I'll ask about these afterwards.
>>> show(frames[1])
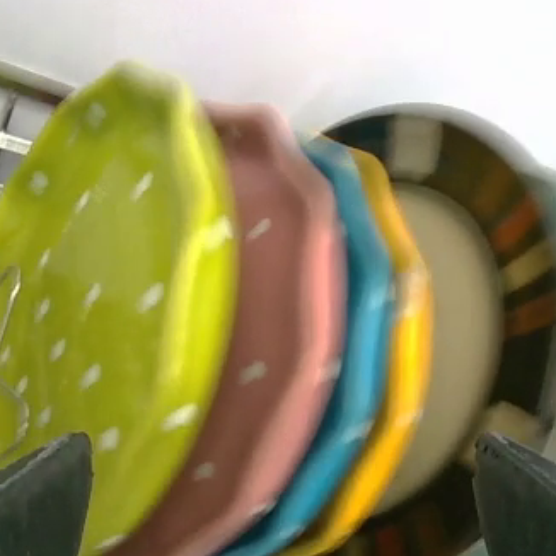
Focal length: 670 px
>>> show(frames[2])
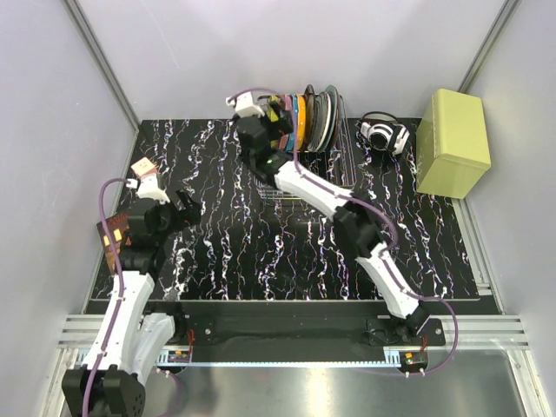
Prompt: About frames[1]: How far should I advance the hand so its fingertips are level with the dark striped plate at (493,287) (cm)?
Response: 10.7

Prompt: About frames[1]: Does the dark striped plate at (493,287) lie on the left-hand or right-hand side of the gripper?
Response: right

